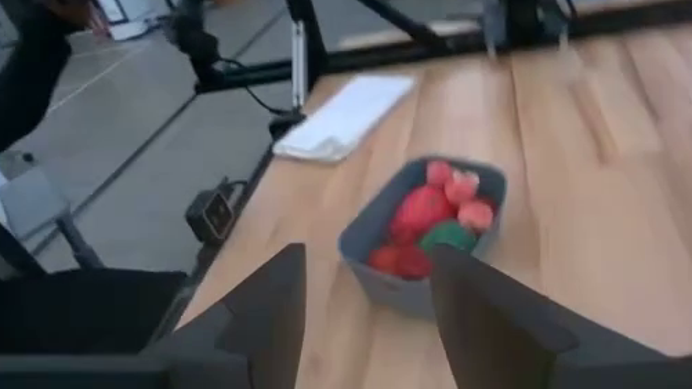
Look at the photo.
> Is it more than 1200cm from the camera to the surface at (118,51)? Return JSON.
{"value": false}
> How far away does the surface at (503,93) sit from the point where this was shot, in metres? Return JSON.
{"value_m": 0.640}
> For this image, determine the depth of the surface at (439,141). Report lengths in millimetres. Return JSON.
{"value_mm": 582}
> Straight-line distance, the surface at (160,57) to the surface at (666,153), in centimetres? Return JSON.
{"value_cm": 461.4}
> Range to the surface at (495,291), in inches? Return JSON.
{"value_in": 3.1}
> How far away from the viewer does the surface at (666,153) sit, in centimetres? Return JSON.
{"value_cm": 46.6}
